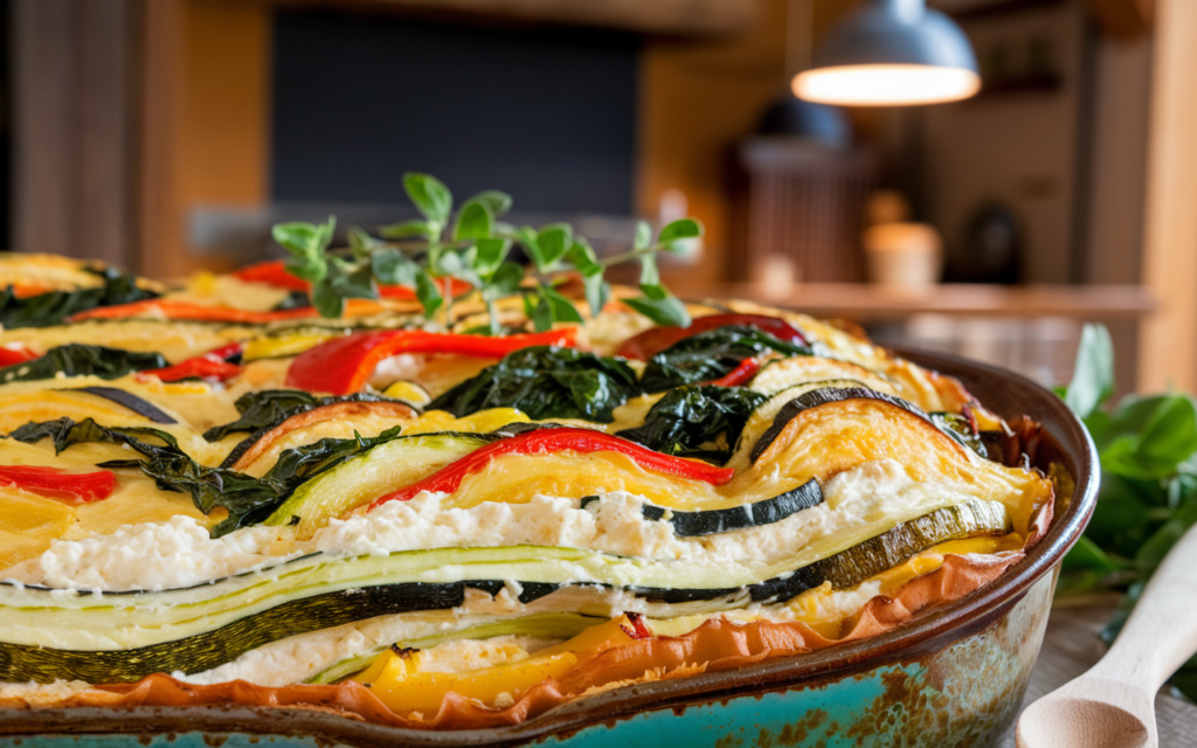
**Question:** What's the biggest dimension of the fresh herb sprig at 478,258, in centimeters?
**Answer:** 10.3 cm

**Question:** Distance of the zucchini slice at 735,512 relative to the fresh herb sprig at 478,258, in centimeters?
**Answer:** 11.5 cm

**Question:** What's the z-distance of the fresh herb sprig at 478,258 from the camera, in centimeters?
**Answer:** 37.2 cm

